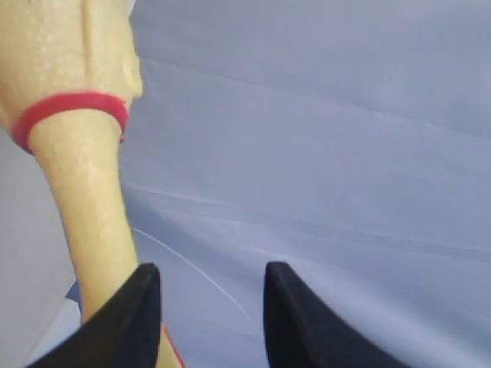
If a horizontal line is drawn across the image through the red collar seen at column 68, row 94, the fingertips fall below it.
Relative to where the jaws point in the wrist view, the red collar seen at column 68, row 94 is 1.7 inches up.
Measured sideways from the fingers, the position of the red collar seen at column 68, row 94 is 2.3 inches left.
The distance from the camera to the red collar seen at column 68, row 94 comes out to 7.1 inches.
